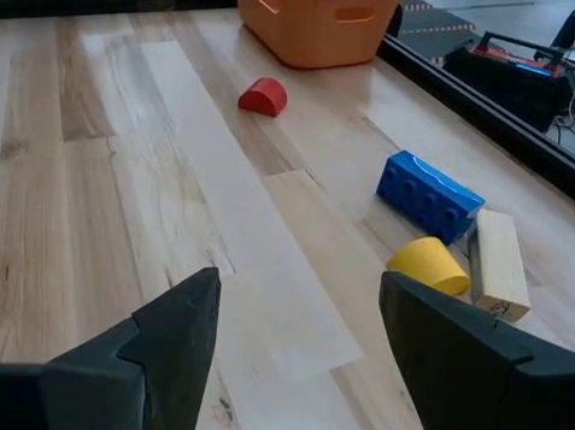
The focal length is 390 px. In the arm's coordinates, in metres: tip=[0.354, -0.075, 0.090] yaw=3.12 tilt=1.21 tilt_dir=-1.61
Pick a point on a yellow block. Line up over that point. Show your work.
Yellow block: pixel (424, 260)
Spot straight below the gripper: (277, 422)
Gap right in the image ≈ 0.083 m
Gap up in the image ≈ 0.082 m
Image right, in the arm's axes = (cos(yaw), sin(yaw)) = (cos(3.12), sin(3.12)) = (-1.000, 0.022)
Image up, in the arm's axes = (-sin(yaw), cos(yaw)) = (-0.022, -1.000)
Move = gap right × image right + gap up × image up = 0.083 × (-1.000, 0.022) + 0.082 × (-0.022, -1.000) = (-0.085, -0.080) m
Target = tip + move = (0.354, -0.075) + (-0.085, -0.080) = (0.269, -0.155) m
Length of the move = √((-0.085)² + (-0.080)²) = 0.117 m
Already lined up (within 0.02 m)? 0.117 ≥ 0.02, so no
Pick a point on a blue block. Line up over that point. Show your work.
Blue block: pixel (420, 192)
Spot straight below the gripper: (277, 422)
Gap right in the image ≈ 0.093 m
Gap up in the image ≈ 0.135 m
Image right, in the arm's axes = (cos(yaw), sin(yaw)) = (cos(3.12), sin(3.12)) = (-1.000, 0.022)
Image up, in the arm's axes = (-sin(yaw), cos(yaw)) = (-0.022, -1.000)
Move = gap right × image right + gap up × image up = 0.093 × (-1.000, 0.022) + 0.135 × (-0.022, -1.000) = (-0.096, -0.133) m
Target = tip + move = (0.354, -0.075) + (-0.096, -0.133) = (0.258, -0.208) m
Length of the move = √((-0.096)² + (-0.133)²) = 0.164 m
Already lined up (within 0.02 m)? 0.164 ≥ 0.02, so no
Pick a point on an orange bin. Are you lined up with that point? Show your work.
Orange bin: pixel (323, 34)
Spot straight below the gripper: (277, 422)
Gap right in the image ≈ 0.047 m
Gap up in the image ≈ 0.352 m
Image right, in the arm's axes = (cos(yaw), sin(yaw)) = (cos(3.12), sin(3.12)) = (-1.000, 0.022)
Image up, in the arm's axes = (-sin(yaw), cos(yaw)) = (-0.022, -1.000)
Move = gap right × image right + gap up × image up = 0.047 × (-1.000, 0.022) + 0.352 × (-0.022, -1.000) = (-0.055, -0.351) m
Target = tip + move = (0.354, -0.075) + (-0.055, -0.351) = (0.299, -0.426) m
Length of the move = √((-0.055)² + (-0.351)²) = 0.355 m
Lined up (within 0.02 m)? 0.355 ≥ 0.02, so no
